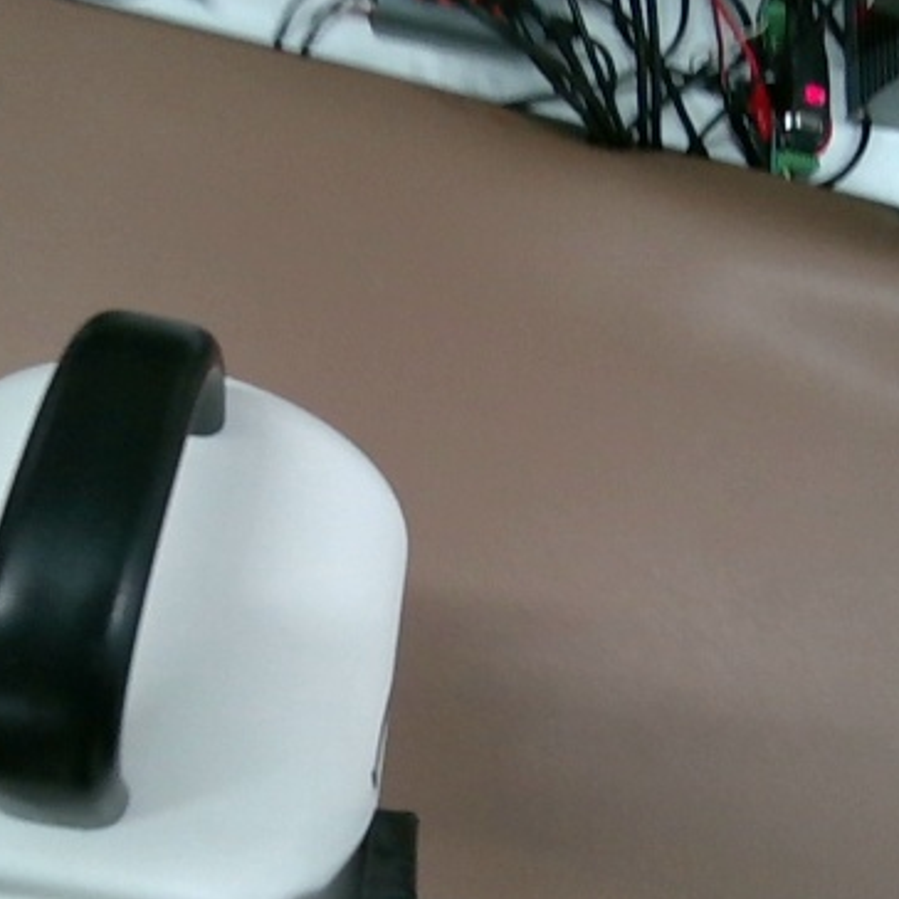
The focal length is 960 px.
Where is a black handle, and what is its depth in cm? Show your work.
Position in the image: (139, 381)
Edges: (22, 816), (150, 318)
Size in the image = √((150 − 22)² + (816 − 318)²) = 514 px
True size ≈ 5.8 cm
Distance from the camera = focal length × true size / size in the image = 960 × 5.8 / 514 = 10.8 cm
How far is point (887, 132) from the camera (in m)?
0.586
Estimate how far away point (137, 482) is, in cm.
10.0
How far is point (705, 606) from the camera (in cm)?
52.1
